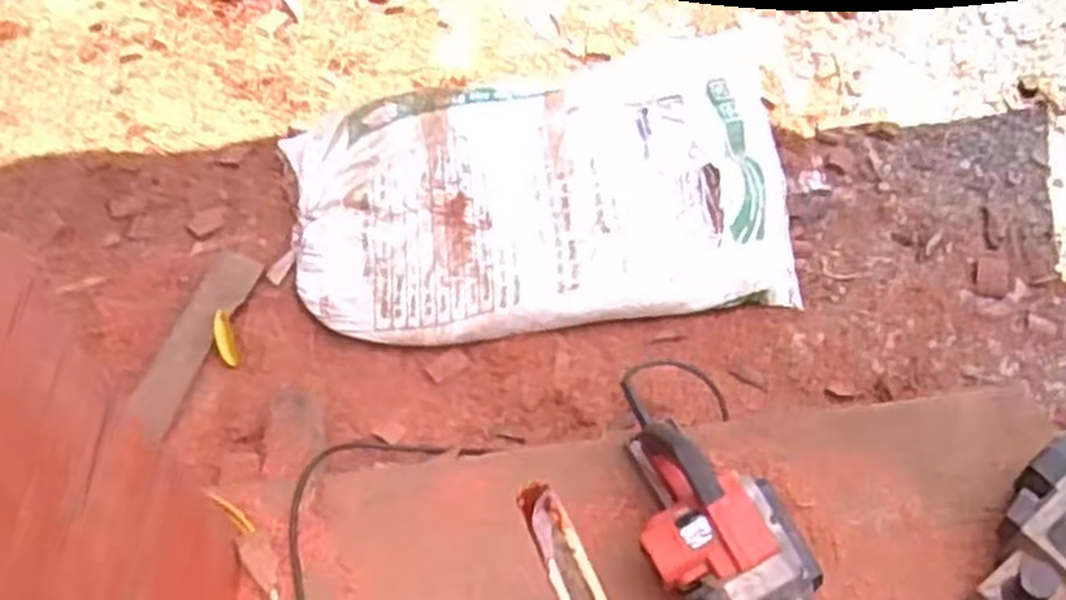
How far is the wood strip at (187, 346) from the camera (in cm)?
155.1
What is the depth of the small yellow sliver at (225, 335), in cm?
156.4
